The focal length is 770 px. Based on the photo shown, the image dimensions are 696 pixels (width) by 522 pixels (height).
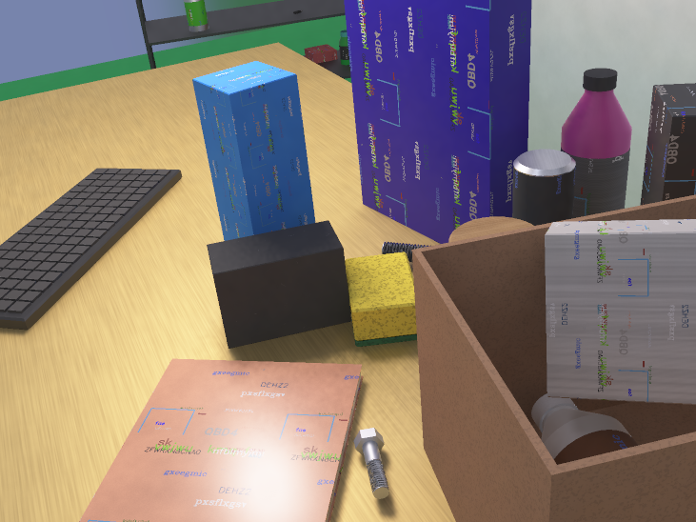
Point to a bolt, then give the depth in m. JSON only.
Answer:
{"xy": [373, 460], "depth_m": 0.549}

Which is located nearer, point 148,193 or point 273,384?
point 273,384

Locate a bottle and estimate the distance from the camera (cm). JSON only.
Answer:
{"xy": [598, 146], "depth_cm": 72.4}

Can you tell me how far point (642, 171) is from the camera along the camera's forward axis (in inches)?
50.02

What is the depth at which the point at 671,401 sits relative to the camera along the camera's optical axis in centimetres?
43.2

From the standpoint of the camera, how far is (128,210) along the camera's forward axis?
0.944m

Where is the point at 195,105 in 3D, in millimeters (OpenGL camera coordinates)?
(-262, 267, -1326)

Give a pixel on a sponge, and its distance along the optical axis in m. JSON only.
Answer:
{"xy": [381, 299], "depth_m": 0.680}

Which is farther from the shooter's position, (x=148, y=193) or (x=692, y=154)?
(x=148, y=193)

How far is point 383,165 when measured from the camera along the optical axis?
2.848ft

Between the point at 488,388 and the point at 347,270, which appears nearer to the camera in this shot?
the point at 488,388

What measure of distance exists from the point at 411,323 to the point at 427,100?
0.754 ft

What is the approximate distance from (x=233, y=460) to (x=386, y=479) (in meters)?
0.113

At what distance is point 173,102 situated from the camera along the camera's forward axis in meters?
1.351

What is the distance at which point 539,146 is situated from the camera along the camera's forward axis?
150.6cm

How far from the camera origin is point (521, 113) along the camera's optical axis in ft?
2.375

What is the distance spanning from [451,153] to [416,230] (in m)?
0.125

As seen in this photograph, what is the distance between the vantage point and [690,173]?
0.579 m

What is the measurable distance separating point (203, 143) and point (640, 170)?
0.707 metres

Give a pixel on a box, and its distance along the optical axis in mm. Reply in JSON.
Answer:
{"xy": [255, 149], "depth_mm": 697}

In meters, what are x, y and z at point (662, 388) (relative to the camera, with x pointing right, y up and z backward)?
(0.175, -0.071, -0.432)
